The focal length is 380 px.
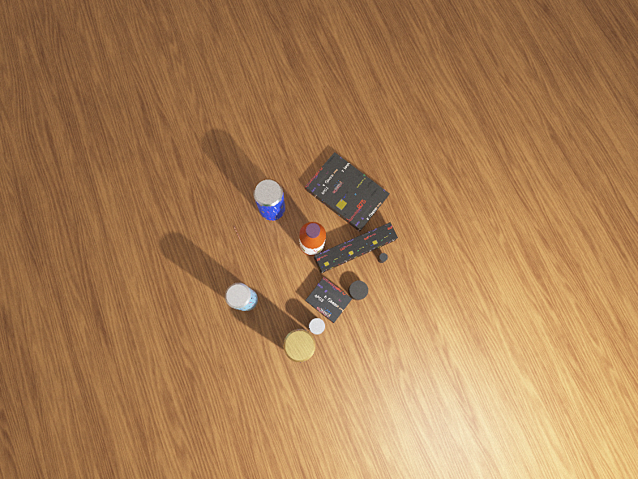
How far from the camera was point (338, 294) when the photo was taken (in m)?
0.90

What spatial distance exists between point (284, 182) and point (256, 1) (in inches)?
22.17

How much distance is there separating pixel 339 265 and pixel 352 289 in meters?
0.07

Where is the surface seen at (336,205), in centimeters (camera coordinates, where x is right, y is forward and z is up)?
(4.2, 95.2, 8.4)

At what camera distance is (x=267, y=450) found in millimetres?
840

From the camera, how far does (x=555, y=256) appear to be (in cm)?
96.7

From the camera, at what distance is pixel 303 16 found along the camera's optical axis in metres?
1.10

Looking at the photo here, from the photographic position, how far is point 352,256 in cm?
90.9

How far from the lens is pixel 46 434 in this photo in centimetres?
83.0

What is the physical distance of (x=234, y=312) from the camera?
0.90m

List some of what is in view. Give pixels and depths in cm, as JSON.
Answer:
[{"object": "book", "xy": [347, 192], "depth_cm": 96.2}, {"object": "cap", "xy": [357, 290], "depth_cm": 89.8}, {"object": "box", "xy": [328, 299], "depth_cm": 89.2}, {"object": "bottle", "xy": [312, 238], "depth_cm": 82.4}]

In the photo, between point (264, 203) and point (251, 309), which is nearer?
point (264, 203)

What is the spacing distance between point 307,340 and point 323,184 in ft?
1.29

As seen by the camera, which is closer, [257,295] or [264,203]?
[264,203]

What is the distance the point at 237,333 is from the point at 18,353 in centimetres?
49.2

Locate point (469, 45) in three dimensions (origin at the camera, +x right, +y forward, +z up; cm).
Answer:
(43.6, 110.0, 55.9)

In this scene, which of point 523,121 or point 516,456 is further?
point 523,121

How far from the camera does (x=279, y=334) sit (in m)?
0.90
